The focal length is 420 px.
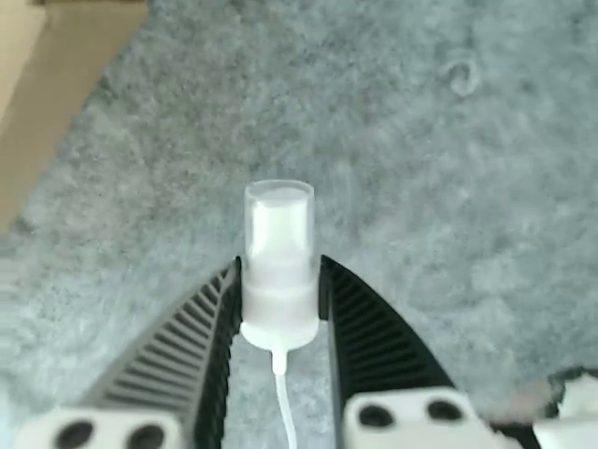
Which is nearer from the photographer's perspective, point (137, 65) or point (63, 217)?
point (137, 65)

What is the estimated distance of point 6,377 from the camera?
0.182 metres

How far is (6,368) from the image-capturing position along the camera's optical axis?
179 millimetres

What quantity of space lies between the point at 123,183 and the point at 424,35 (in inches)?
4.00

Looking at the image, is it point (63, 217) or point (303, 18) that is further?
point (63, 217)

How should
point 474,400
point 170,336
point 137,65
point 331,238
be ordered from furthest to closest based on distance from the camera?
point 474,400 → point 331,238 → point 137,65 → point 170,336

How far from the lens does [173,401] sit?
8.2 cm

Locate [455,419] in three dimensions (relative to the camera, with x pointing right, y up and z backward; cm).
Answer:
(2.8, -3.5, -7.6)

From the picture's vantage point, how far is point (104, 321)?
165mm

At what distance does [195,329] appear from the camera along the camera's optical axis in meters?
0.099

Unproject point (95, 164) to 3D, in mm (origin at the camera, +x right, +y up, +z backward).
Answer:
(-65, 20, -136)

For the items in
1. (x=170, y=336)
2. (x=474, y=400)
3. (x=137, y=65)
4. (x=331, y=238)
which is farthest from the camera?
(x=474, y=400)

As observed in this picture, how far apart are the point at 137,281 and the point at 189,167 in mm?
50

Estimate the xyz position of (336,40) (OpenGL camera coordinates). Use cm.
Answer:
(1.1, 5.1, -11.6)

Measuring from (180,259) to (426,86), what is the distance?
99mm

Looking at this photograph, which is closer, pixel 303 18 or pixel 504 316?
pixel 303 18

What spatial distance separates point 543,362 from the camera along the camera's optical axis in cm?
16.6

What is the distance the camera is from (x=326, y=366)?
0.171 m

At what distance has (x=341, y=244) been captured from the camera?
0.477 ft

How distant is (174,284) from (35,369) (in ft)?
0.260

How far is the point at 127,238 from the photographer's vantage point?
148 mm

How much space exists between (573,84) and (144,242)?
14.2 centimetres

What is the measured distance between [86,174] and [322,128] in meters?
0.078
